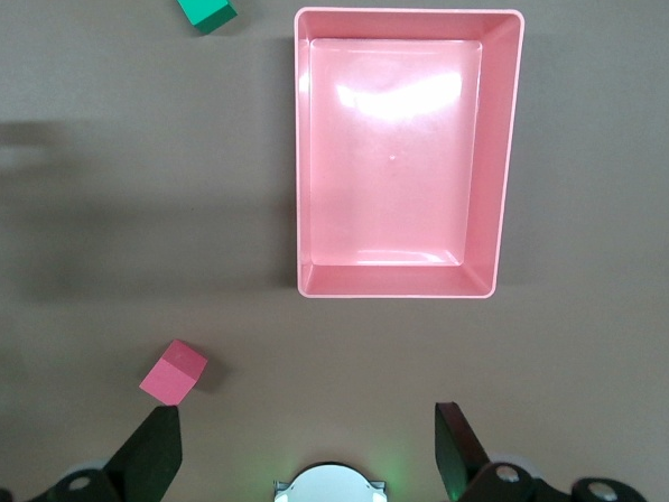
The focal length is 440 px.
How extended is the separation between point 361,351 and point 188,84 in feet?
1.460

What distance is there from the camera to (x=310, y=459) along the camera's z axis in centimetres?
71.6

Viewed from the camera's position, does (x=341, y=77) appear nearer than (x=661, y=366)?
Yes

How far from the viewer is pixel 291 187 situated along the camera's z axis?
23.37 inches

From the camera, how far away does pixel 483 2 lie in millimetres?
532

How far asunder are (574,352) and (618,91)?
1.242ft

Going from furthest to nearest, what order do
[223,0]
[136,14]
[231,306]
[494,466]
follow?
[231,306] > [136,14] > [223,0] > [494,466]

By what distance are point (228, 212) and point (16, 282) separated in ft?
1.101

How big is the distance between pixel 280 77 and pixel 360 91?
0.104 meters

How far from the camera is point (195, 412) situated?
69.1 cm

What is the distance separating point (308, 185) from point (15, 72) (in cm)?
40.2

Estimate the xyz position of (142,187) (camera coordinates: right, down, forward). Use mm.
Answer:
(-263, -87, 594)

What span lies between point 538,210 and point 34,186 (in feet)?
2.291

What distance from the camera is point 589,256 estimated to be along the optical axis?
0.619 m

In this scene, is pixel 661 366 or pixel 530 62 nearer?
pixel 530 62

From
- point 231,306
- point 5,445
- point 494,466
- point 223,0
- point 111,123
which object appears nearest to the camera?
point 494,466

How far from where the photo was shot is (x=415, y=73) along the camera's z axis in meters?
0.552

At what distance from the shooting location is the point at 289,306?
0.641 meters

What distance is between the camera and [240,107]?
0.566 m

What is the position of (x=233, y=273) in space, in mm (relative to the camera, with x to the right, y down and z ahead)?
(-146, 33, 628)

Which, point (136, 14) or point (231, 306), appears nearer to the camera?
point (136, 14)

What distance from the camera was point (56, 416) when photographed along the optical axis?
0.693 m

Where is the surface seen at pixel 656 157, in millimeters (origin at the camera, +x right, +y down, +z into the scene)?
(436, -127, 581)
